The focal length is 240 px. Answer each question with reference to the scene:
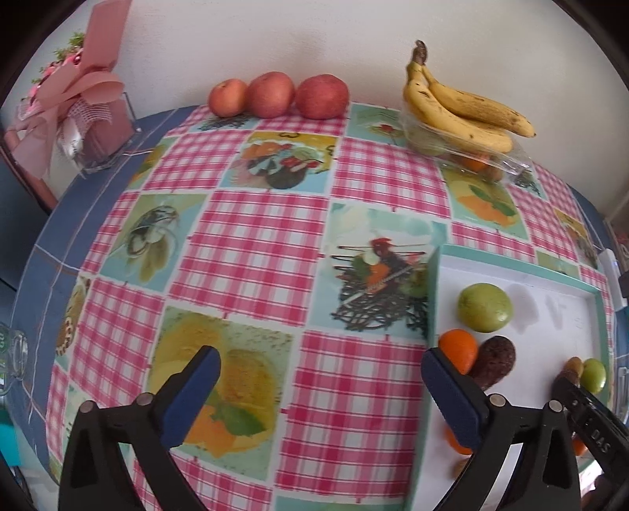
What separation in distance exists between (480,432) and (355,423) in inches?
4.15

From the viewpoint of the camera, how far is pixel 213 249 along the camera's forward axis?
0.651 feet

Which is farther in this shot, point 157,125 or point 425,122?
point 157,125

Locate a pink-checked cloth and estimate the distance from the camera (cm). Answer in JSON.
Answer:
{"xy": [252, 252], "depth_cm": 19.7}

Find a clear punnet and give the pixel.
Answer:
[472, 157]

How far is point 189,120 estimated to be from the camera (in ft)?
1.040

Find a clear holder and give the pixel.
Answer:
[98,138]

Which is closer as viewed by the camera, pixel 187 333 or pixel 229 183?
pixel 187 333

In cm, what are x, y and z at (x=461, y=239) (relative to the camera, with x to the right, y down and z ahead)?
(13.7, -3.6, 20.0)

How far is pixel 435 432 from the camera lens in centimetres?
13.2

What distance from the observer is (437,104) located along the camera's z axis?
192 mm

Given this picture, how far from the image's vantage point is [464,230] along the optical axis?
0.204 metres

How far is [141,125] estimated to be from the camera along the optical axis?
13.30 inches

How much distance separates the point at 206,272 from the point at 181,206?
9.4 cm

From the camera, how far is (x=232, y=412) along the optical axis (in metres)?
0.142

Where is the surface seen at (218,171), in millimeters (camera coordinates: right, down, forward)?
(-113, -119, 237)

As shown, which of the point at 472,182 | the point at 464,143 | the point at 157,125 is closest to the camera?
the point at 464,143

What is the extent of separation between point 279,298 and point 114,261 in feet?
0.645

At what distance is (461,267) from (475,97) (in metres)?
0.229

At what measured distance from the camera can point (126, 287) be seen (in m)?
0.180
